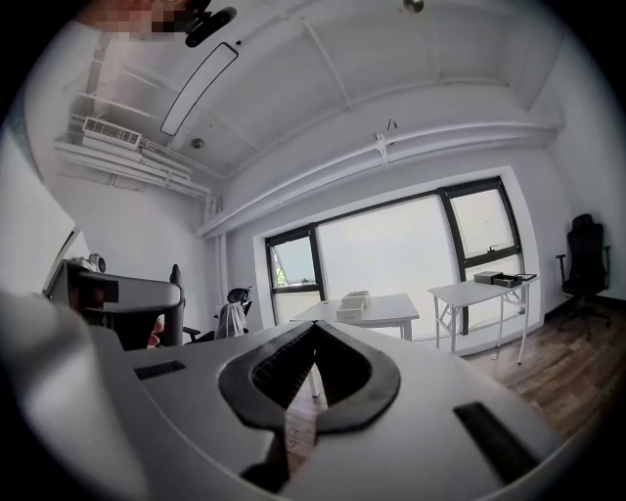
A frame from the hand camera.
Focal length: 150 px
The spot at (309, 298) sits two hundred one centimetres from the camera.
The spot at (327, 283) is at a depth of one hundred ninety-one centimetres.
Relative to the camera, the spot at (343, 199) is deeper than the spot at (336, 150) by forty-seven centimetres.
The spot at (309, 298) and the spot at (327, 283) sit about thirty-six centimetres from each other.
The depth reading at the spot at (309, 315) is one hundred ten centimetres.
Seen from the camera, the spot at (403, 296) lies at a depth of one hundred thirteen centimetres.
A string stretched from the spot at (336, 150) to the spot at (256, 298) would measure two hundred ten centimetres.
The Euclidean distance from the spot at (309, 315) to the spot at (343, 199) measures one hundred twenty-one centimetres.
